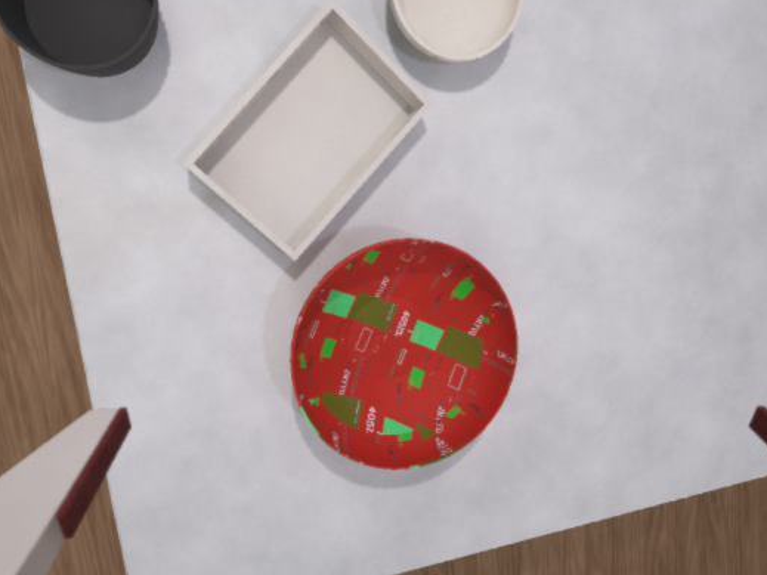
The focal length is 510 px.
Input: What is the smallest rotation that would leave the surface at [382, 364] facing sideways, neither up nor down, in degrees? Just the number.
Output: 90
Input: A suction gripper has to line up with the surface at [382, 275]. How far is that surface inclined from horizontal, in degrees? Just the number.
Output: 30
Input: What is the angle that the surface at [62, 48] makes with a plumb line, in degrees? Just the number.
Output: 90
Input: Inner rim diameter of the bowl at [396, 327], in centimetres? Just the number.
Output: 14
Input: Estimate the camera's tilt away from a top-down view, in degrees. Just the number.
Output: 18
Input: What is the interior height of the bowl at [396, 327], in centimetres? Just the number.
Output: 4
